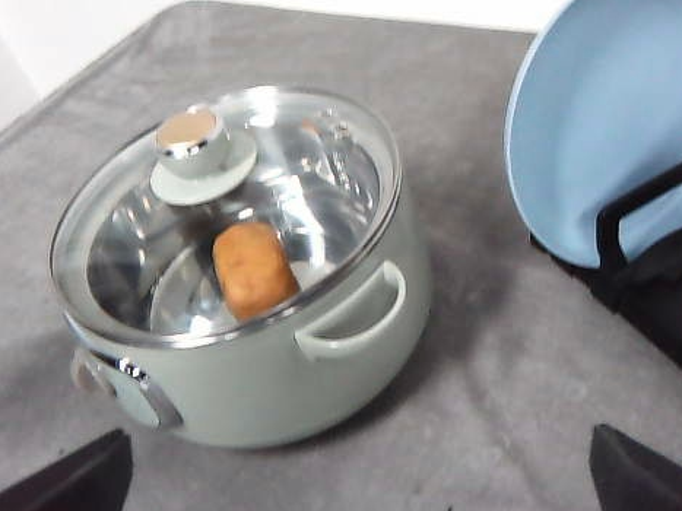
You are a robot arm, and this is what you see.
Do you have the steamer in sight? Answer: Yes
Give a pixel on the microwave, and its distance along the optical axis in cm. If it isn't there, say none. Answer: none
